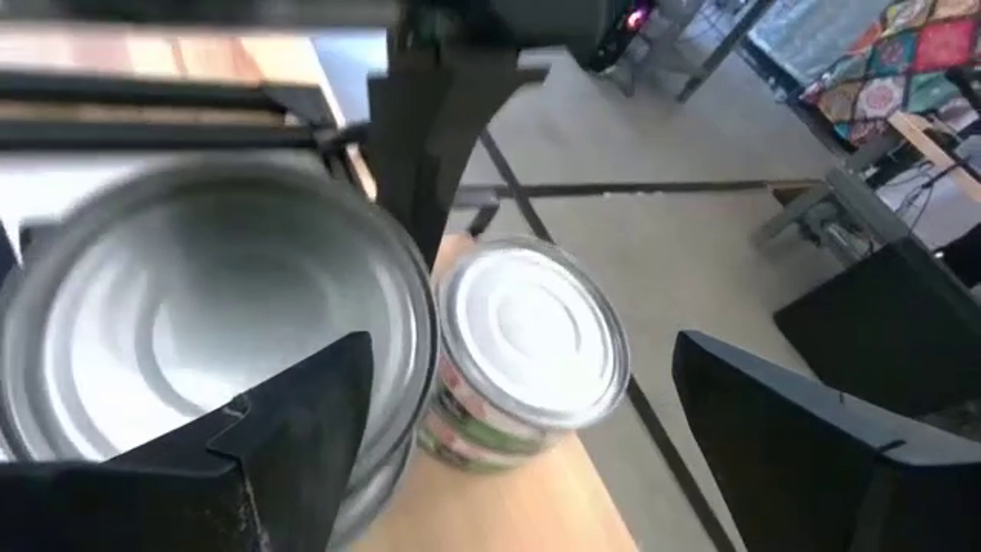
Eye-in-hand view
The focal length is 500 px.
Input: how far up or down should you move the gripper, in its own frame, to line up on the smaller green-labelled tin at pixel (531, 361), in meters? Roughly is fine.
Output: Down by 0.04 meters
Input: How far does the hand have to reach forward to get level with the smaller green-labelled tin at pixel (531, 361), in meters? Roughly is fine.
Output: Roughly 0.07 meters
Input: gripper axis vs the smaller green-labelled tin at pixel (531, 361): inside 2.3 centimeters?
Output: No
